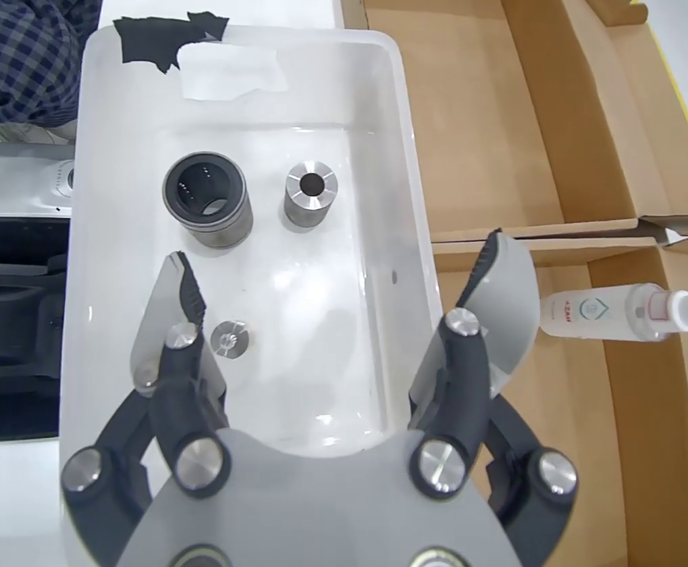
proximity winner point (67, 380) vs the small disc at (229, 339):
point (67, 380)
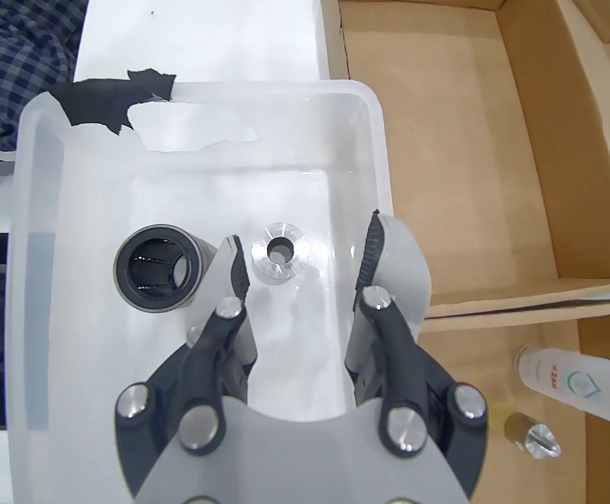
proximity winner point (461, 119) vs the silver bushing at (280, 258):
the silver bushing at (280, 258)
